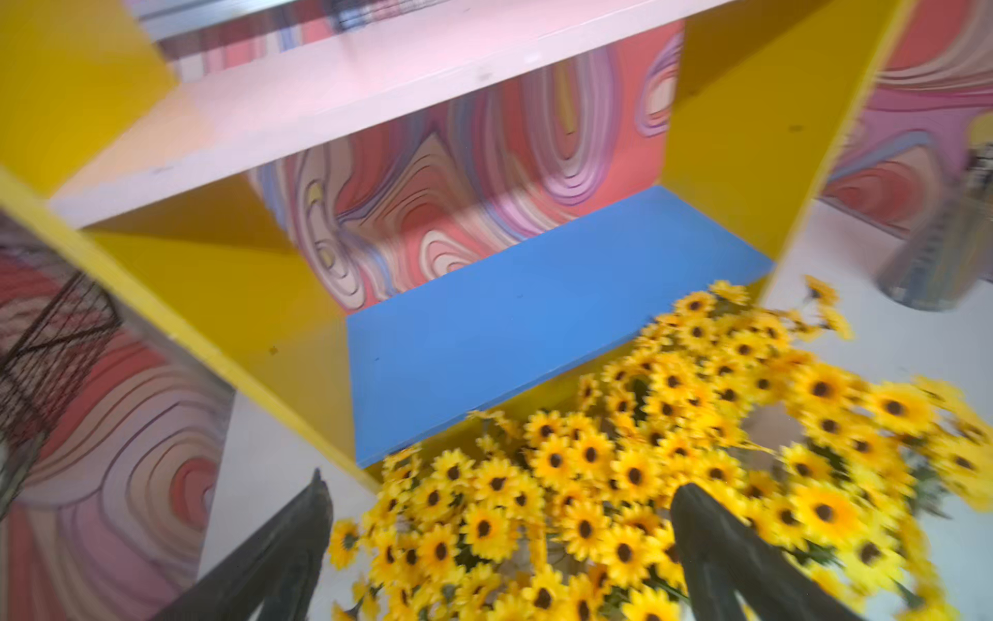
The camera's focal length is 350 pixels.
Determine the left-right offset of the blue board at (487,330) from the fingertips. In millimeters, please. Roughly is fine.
left 12
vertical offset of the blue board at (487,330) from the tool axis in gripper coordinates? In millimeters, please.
down 117
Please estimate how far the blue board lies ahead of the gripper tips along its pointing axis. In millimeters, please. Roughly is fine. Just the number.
282
